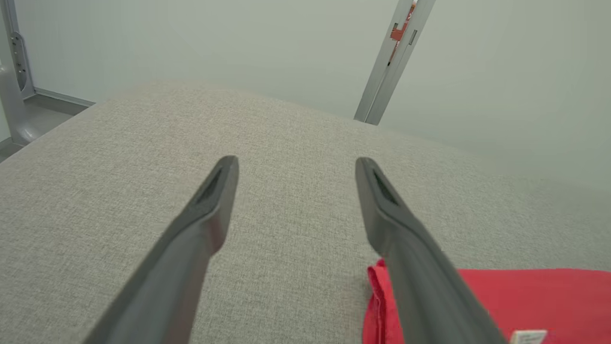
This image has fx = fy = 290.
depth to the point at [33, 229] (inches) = 8.1
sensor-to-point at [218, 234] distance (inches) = 3.3
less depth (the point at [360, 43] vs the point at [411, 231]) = point at [411, 231]
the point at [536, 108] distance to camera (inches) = 30.6
